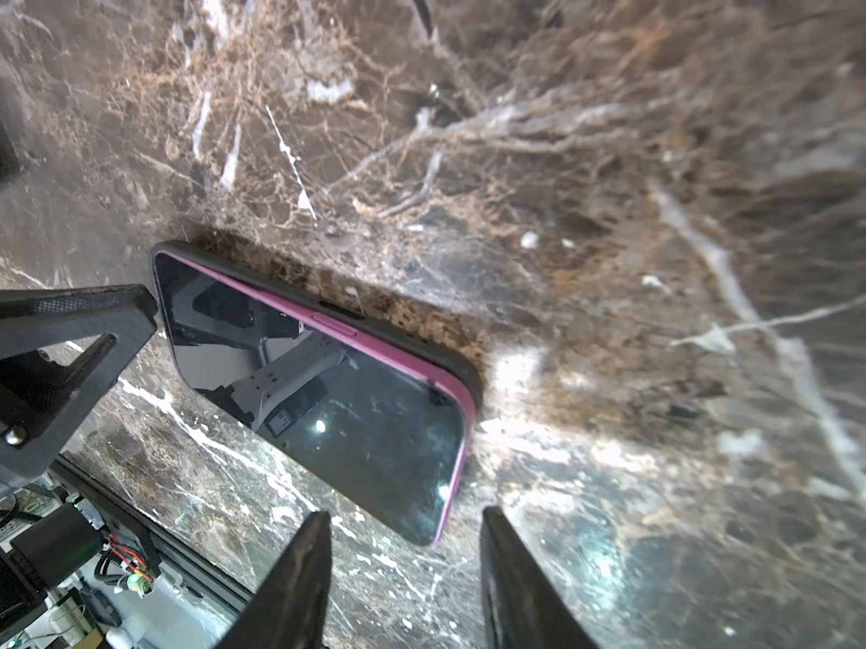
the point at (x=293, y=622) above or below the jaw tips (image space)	below
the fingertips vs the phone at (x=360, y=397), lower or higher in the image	lower
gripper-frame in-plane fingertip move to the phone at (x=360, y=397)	left 0.014 metres; up 0.009 metres
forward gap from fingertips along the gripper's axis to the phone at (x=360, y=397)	0.040 metres
